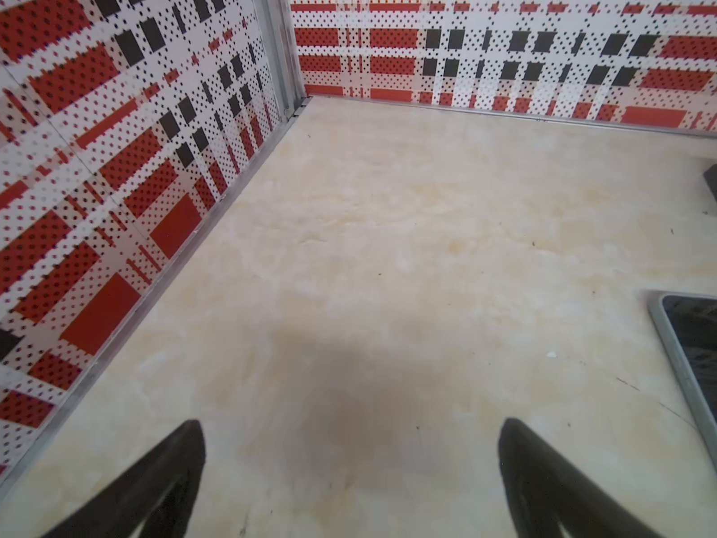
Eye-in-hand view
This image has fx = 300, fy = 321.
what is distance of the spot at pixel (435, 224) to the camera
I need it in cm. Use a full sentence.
Relative to the camera, the spot at pixel (435, 224) sits at a depth of 30.5 cm.
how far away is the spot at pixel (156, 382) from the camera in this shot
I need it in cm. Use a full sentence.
From the lens, the spot at pixel (156, 382) is about 22.4 cm away.
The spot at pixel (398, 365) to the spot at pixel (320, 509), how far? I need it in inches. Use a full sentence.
The vector from the spot at pixel (398, 365) to the spot at pixel (320, 509) has a length of 3.7 in.
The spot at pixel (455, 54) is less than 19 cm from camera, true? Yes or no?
no
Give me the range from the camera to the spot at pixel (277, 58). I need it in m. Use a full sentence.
From the lens, the spot at pixel (277, 58) is about 0.448 m away.
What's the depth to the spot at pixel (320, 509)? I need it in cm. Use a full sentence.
From where the picture was taken, the spot at pixel (320, 509) is about 17.8 cm away.
